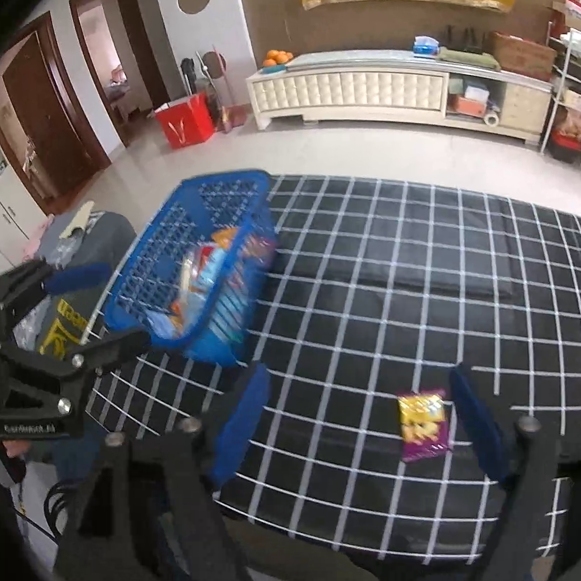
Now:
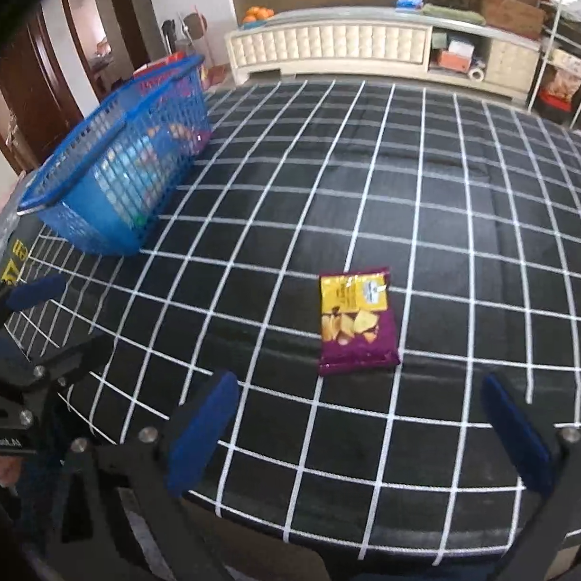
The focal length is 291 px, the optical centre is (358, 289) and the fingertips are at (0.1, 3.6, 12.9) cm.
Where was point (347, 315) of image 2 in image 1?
[419, 425]
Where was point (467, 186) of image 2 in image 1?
[497, 309]
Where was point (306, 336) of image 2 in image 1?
[391, 437]
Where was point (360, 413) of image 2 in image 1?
[426, 481]
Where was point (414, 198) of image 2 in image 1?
[458, 326]
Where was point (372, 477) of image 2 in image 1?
[432, 516]
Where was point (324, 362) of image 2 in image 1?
[405, 454]
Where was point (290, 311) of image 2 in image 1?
[379, 421]
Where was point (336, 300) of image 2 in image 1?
[411, 415]
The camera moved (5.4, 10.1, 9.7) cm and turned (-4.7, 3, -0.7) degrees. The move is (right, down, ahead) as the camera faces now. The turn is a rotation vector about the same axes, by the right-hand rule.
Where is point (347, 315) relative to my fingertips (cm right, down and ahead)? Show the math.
Same point in image 1: (419, 425)
Lens distortion: too large to triangulate
Depth ≈ 18.9 cm
Right of the camera = (x - centre x) × depth / focal length = (347 - 358) × 18.9 / 291 = -0.7 cm
Down from the camera = (y - centre y) × depth / focal length = (315 - 289) × 18.9 / 291 = 1.7 cm
Offset = (right, down, depth) - fingertips = (-0.7, 1.7, 18.9) - (0.1, 3.6, 12.9) = (-0.8, -1.9, 6.0) cm
If I closed now, would that point be between the fingertips? no
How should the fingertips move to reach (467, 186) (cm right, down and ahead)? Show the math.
Same point in image 1: (497, 309)
Lens distortion: too large to triangulate
Depth ≈ 26.1 cm
Right of the camera ≈ 10.8 cm
Down from the camera ≈ -10.1 cm
Offset = (right, down, depth) - fingertips = (10.8, -10.1, 26.1) - (0.1, 3.6, 12.9) = (10.7, -13.7, 13.2) cm
If I closed now, would that point be between the fingertips? no
